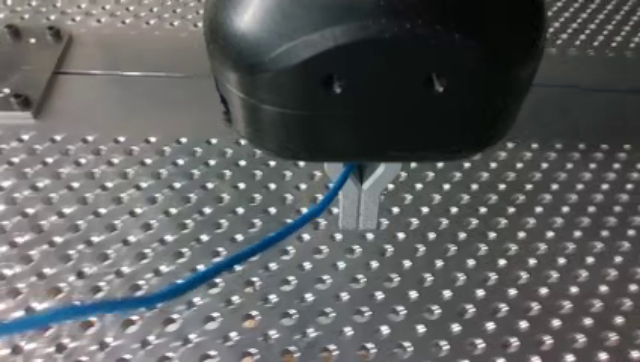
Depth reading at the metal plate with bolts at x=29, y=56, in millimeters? approximately 344 mm
